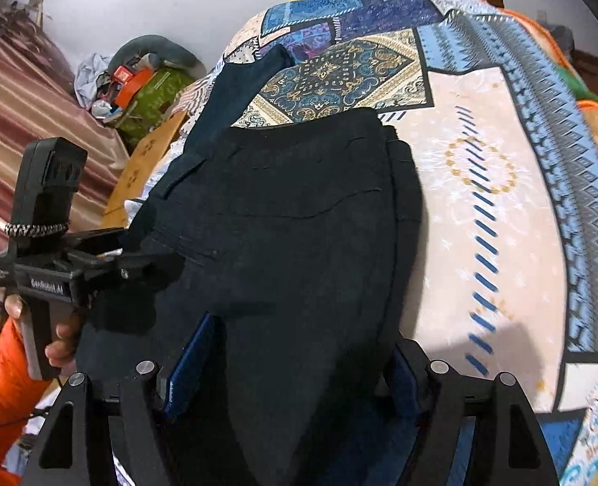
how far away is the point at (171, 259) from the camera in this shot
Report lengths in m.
0.158 meters
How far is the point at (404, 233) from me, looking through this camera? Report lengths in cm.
10.6 centimeters
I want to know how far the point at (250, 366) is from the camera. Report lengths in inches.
4.0 inches
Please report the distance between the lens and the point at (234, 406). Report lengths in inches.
3.6 inches
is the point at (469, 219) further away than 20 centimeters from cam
Nope
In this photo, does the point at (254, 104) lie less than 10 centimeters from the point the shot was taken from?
Nope
